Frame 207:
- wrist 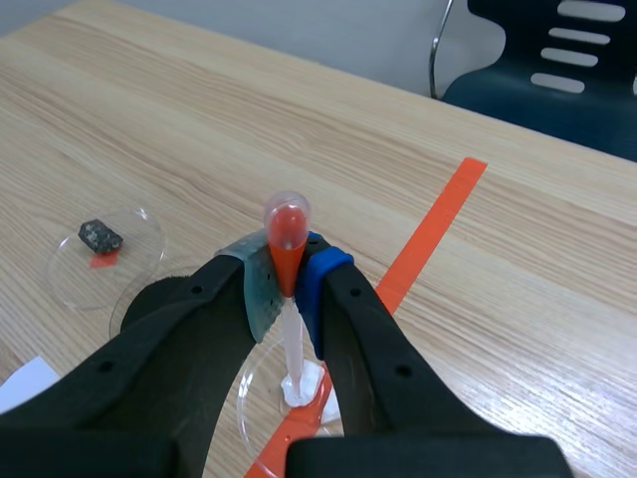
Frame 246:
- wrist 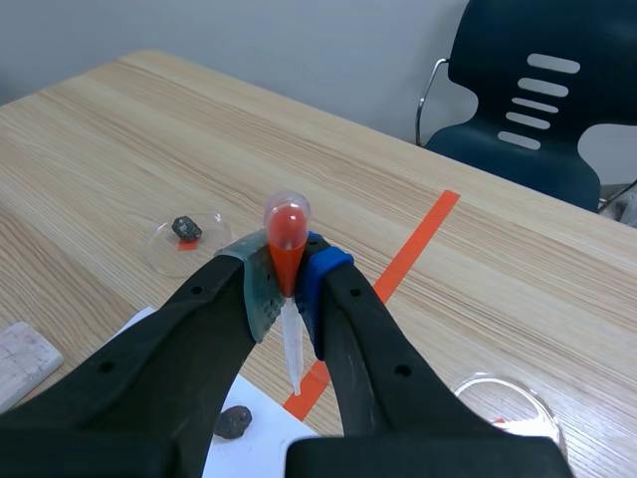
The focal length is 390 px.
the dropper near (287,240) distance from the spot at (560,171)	1.046 metres.
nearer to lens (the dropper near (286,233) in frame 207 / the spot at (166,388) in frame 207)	The spot at (166,388) in frame 207.
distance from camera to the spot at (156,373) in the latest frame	0.066 metres.
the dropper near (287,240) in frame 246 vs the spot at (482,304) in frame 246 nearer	The dropper near (287,240) in frame 246.
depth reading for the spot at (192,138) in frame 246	0.558 metres.
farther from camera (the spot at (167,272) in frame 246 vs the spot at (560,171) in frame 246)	The spot at (560,171) in frame 246.
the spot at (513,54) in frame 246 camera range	0.867 metres.
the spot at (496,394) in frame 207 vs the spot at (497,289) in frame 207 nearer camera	The spot at (496,394) in frame 207.
